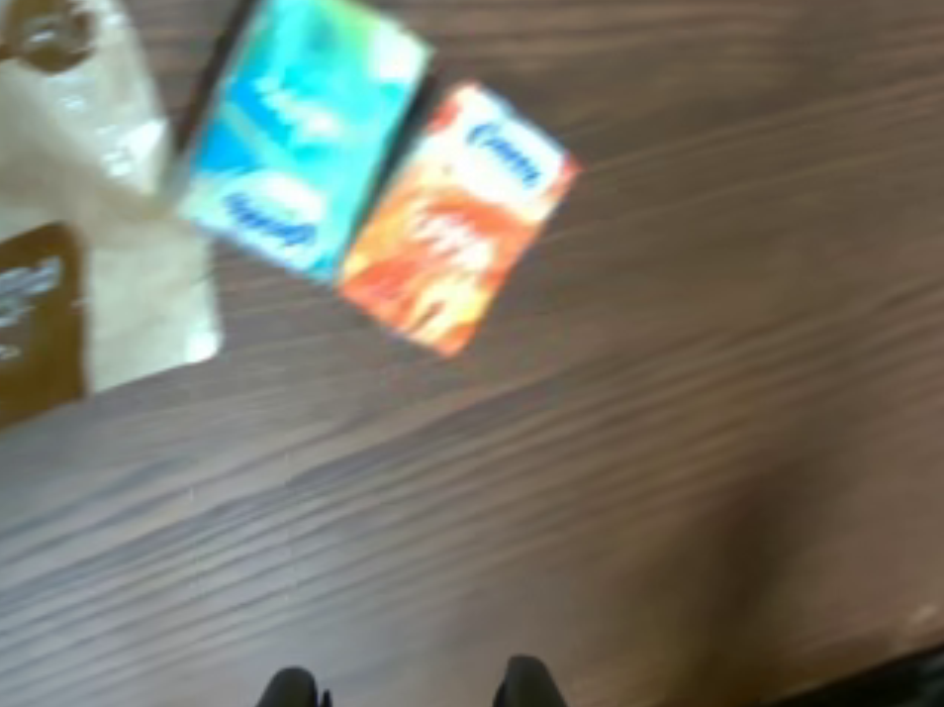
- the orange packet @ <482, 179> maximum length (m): 0.07
